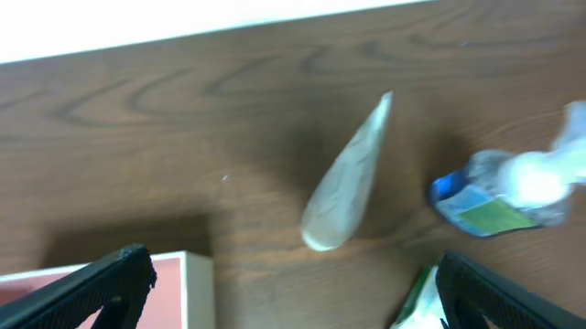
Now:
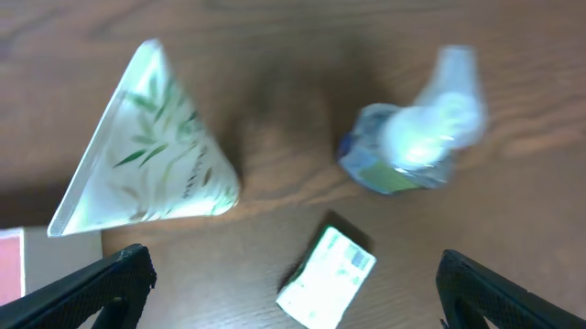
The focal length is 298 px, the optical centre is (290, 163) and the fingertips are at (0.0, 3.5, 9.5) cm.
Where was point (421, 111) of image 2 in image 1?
[551, 153]
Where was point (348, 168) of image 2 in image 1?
[446, 210]
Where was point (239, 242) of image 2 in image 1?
[343, 278]
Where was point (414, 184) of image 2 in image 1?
[532, 222]
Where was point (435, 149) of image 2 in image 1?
[562, 188]
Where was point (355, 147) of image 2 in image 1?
[467, 188]
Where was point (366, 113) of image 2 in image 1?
[479, 158]
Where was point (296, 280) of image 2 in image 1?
[407, 319]
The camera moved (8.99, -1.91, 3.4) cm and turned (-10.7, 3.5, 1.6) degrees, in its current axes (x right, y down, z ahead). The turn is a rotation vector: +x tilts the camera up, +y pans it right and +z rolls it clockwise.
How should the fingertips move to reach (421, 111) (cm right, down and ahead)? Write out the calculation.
Same point in image 1: (551, 153)
Lens distortion: small
Corrected for the turn = (551, 153) rotated by (10.7, -3.5, -1.6) degrees = (525, 91)
Parallax in x = 525 − 421 = 104 px
Pixels from centre = 525 − 290 = 235 px
Depth = (focal length × move right − pixels from centre × move ahead) / parallax = (298 × 8.99 − 235 × 3.4) / 104 = (2679.02 − 799) / 104 = 1880.02 / 104 = 18.1 cm
Right of the camera = (x − centre x) × depth / focal length = (421 − 290) × 18.1 / 298 = 8.0 cm
Down from the camera = (y − centre y) × depth / focal length = (111 − 163) × 18.1 / 298 = -3.2 cm
Offset = (right, down, depth) − fingertips = (8.0, -3.2, 18.1) − (0.0, 3.5, 9.5) = (8.0, -6.7, 8.6) cm
Between the fingers? no
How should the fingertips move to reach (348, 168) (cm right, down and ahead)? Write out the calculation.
Same point in image 1: (446, 210)
Lens distortion: small
Corrected for the turn = (446, 210) rotated by (10.7, -3.5, -1.6) degrees = (422, 149)
Parallax in x = 422 − 348 = 74 px
Pixels from centre = 422 − 290 = 132 px
Depth = (focal length × move right − pixels from centre × move ahead) / parallax = (298 × 8.99 − 132 × 3.4) / 74 = (2679.02 − 448.8) / 74 = 2230.22 / 74 = 30.1 cm
Right of the camera = (x − centre x) × depth / focal length = (348 − 290) × 30.1 / 298 = 5.9 cm
Down from the camera = (y − centre y) × depth / focal length = (168 − 163) × 30.1 / 298 = 0.5 cm
Offset = (right, down, depth) − fingertips = (5.9, 0.5, 30.1) − (0.0, 3.5, 9.5) = (5.9, -3.0, 20.6) cm
Between the fingers? no
